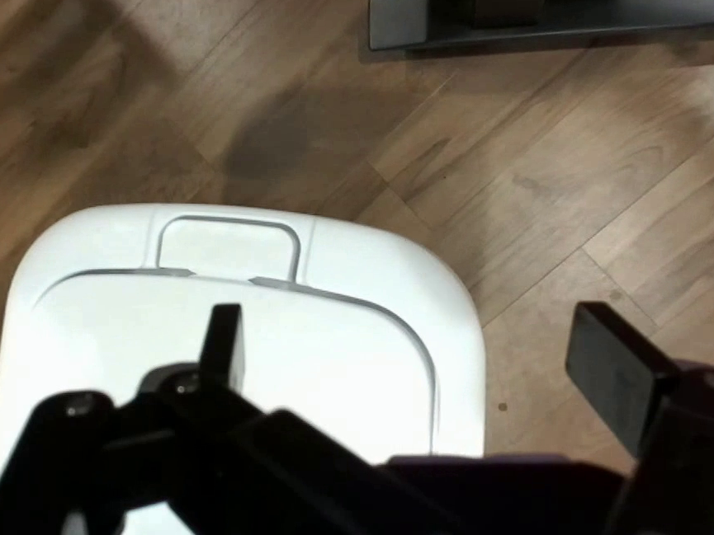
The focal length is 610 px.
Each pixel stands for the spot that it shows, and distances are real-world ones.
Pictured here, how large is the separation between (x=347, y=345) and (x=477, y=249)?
0.60 metres

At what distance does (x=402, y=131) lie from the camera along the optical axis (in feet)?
3.02

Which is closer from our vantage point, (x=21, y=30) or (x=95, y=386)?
(x=95, y=386)

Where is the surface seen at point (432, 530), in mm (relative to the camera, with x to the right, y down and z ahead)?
(9, 31, 73)

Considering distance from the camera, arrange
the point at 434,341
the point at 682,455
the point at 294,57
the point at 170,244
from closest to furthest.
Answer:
1. the point at 682,455
2. the point at 434,341
3. the point at 170,244
4. the point at 294,57

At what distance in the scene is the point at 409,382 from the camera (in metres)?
0.34

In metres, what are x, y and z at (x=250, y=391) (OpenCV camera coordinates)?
(-0.063, 0.073, 0.351)

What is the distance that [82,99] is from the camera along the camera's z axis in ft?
3.27

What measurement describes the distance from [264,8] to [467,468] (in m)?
0.97

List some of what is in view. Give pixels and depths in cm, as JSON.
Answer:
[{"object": "lid", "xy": [128, 325], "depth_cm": 36.1}, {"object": "dark bar", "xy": [592, 11], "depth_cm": 80.1}]

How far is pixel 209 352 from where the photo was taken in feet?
0.42

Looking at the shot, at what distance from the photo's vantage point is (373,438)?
0.34 metres

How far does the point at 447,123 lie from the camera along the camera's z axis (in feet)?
2.99

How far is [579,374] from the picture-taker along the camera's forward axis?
0.534ft

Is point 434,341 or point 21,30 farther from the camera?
point 21,30

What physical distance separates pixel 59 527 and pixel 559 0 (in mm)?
871

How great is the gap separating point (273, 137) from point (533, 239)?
0.42 metres

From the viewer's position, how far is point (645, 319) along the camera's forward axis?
877 millimetres
